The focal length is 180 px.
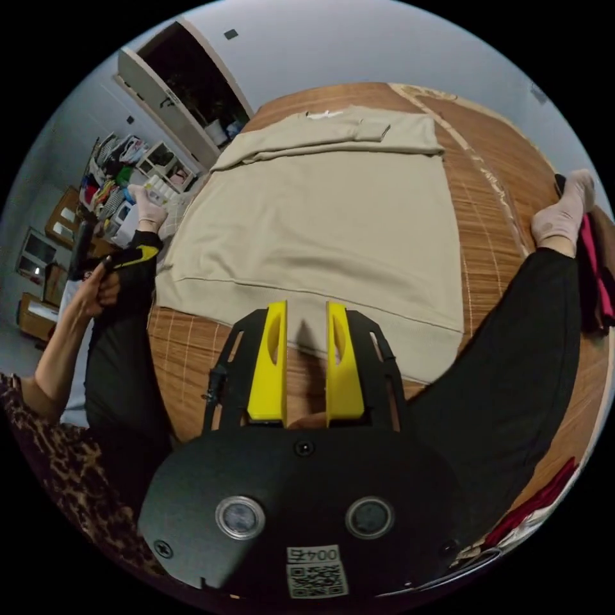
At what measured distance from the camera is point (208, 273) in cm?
30.8

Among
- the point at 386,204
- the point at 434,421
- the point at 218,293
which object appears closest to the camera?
the point at 434,421

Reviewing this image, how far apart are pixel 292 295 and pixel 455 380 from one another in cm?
24.4

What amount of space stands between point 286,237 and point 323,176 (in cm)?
14.9

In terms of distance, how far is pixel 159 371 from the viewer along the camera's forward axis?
0.302 metres

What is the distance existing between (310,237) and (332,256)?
49mm

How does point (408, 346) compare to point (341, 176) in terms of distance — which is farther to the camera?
point (341, 176)

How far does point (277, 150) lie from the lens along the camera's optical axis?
0.358m

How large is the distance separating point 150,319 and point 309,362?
1.359ft

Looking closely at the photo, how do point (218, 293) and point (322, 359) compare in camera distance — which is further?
point (218, 293)

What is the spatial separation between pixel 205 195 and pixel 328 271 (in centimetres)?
42.1

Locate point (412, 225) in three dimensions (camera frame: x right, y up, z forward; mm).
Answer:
(147, 122, 211)

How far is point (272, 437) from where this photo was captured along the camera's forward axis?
0.154 ft

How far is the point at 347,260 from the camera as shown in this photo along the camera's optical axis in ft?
0.773

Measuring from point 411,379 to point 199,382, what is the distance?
328mm

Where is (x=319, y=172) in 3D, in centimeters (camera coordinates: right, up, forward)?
(2.1, 26.7, 28.4)

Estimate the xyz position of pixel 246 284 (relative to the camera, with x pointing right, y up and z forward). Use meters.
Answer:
(-0.099, 0.044, 0.275)

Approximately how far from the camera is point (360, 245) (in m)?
0.233

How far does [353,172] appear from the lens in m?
0.262

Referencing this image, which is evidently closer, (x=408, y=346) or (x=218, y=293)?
(x=408, y=346)

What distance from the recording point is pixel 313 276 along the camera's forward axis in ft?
0.808

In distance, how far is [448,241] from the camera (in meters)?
0.191

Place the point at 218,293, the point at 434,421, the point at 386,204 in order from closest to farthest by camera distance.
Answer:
the point at 434,421
the point at 386,204
the point at 218,293
